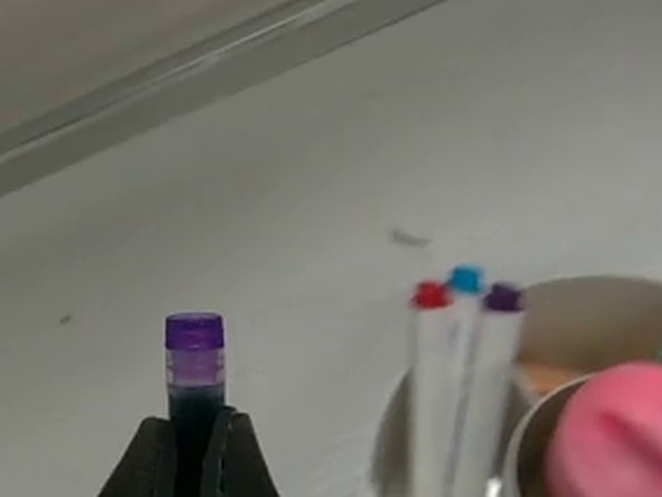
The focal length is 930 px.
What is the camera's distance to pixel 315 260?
1.418ft

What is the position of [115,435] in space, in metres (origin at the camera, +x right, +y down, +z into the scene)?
(-0.097, 0.084, 0.403)

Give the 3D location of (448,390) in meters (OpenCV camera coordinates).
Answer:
(0.036, 0.045, 0.291)

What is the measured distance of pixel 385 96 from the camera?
471 millimetres

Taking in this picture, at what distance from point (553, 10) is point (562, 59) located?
31mm

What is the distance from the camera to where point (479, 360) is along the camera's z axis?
28.9 cm

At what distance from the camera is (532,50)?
0.473 m

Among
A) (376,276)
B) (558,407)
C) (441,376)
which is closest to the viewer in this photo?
(558,407)

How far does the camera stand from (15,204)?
0.470m

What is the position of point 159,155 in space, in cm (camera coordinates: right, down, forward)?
(-8.8, -4.7, 47.2)

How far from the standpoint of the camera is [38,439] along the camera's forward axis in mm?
406

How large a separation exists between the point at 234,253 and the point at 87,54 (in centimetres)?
14.5

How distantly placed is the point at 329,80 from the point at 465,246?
0.386 ft

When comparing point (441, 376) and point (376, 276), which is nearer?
point (441, 376)

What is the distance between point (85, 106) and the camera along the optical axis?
19.66 inches

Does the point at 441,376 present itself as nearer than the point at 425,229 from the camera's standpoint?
Yes

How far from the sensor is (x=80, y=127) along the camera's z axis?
1.607 feet

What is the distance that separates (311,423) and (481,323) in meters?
0.131

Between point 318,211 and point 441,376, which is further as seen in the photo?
point 318,211

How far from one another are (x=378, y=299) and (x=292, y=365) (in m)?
0.049

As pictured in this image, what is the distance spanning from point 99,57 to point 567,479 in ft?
1.175

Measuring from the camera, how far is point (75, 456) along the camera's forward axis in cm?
40.0

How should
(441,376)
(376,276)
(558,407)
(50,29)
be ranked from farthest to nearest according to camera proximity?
(50,29) → (376,276) → (441,376) → (558,407)
